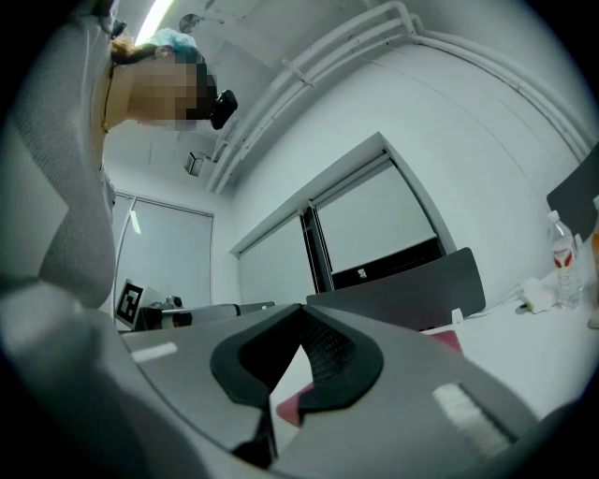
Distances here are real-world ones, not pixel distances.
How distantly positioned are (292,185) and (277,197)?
7.91 inches

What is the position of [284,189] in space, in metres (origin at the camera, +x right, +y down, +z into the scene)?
(-0.164, -0.416, 1.204)

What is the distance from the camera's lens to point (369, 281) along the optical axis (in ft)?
2.628

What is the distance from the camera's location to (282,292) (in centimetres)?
121.4

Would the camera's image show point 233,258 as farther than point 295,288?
Yes

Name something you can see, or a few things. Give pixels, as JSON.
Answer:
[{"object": "ceiling lamp", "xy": [160, 12]}]

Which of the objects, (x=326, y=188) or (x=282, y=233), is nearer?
(x=326, y=188)

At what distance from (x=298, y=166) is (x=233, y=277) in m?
1.596

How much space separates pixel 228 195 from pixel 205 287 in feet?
5.044

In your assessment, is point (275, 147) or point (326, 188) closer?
point (326, 188)

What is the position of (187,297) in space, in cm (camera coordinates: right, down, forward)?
(-132.2, 69.8, 128.5)

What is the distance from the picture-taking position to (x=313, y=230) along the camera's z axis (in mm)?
1169

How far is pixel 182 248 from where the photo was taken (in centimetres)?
144.7

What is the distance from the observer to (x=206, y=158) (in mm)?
1717

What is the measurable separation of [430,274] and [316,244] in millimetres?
806

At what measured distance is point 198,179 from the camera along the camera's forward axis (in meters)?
1.901

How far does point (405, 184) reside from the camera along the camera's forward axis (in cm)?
72.0

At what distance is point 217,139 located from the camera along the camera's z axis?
1644 mm
